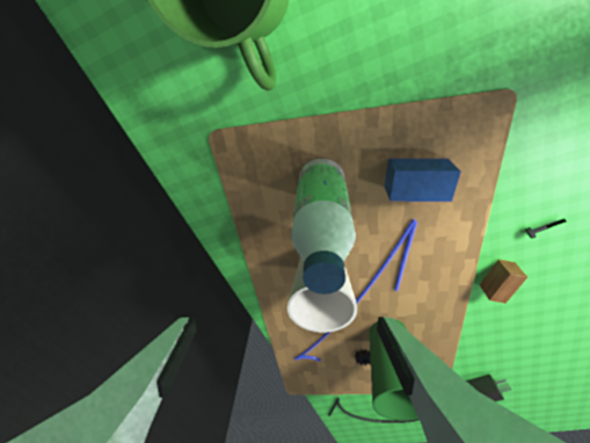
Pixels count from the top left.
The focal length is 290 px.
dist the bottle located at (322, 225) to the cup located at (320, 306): 0.174 metres
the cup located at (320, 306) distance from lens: 0.362 metres
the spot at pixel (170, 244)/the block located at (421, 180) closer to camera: the block located at (421, 180)
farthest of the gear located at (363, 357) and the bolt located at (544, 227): the gear
